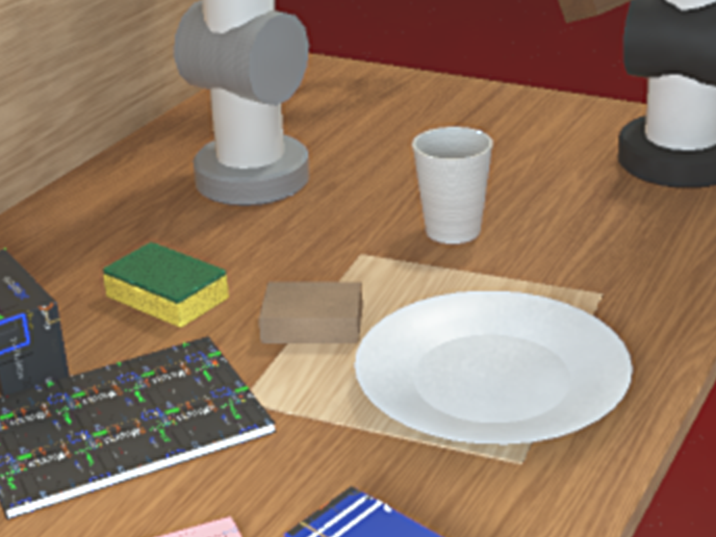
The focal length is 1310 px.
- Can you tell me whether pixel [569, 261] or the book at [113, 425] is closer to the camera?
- The book at [113, 425].
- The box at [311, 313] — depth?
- Approximately 1.20 metres.
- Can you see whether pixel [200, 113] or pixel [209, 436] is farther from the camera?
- Pixel [200, 113].
